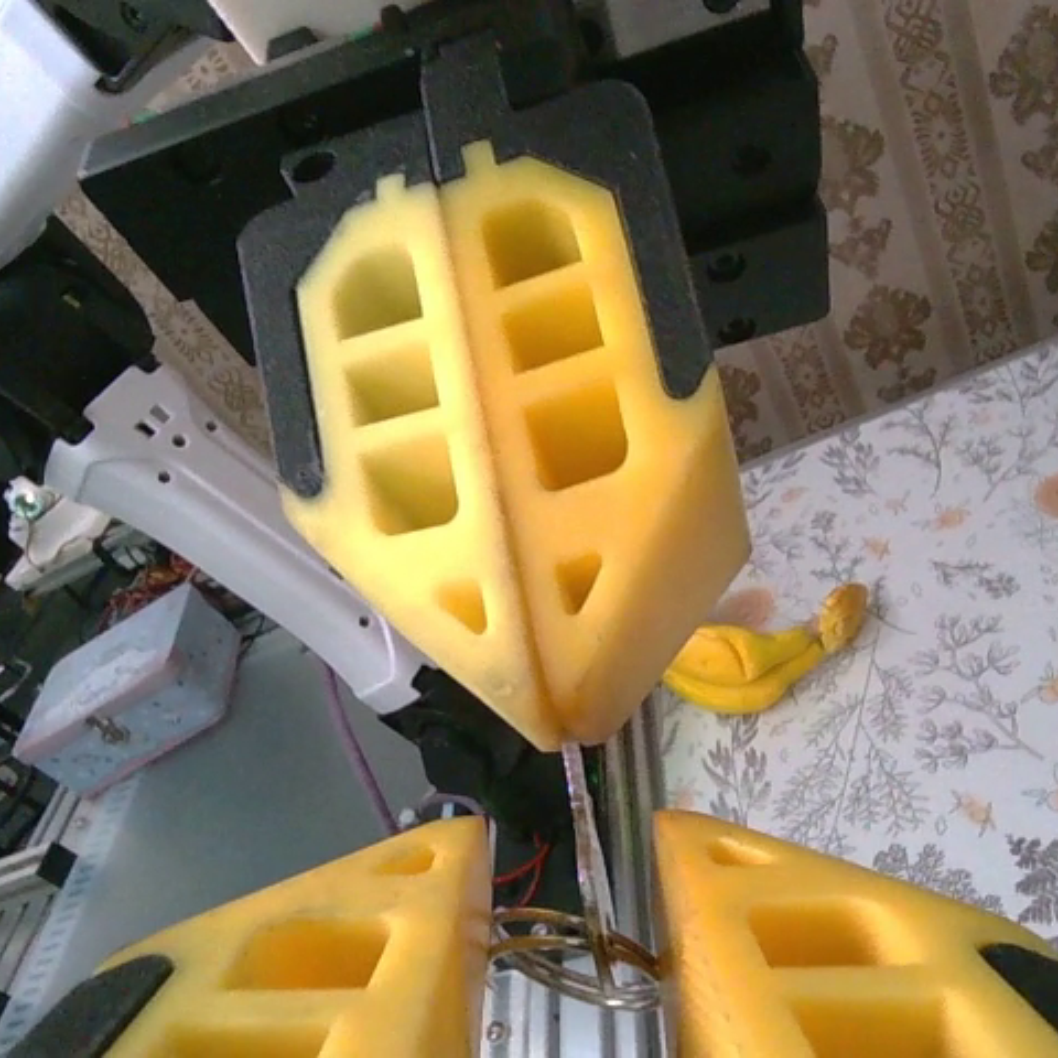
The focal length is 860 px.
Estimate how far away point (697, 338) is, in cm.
9.1
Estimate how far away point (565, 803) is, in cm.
48.8
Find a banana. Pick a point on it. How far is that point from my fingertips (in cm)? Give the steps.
Where the fingertips would meet: pixel (570, 856), depth ~ 9.3 cm
Banana: pixel (763, 651), depth ~ 47.2 cm
Forward = object depth - fingertip depth = 47.2 - 9.3 = 37.9 cm
Right of the fingertips ~ 11.1 cm
Down from the fingertips ~ 3.2 cm
Straight-line distance = sqrt(forward**2 + right**2 + down**2) = sqrt(37.9**2 + 11.1**2 + 3.2**2) = 39.6 cm
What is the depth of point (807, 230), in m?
0.14
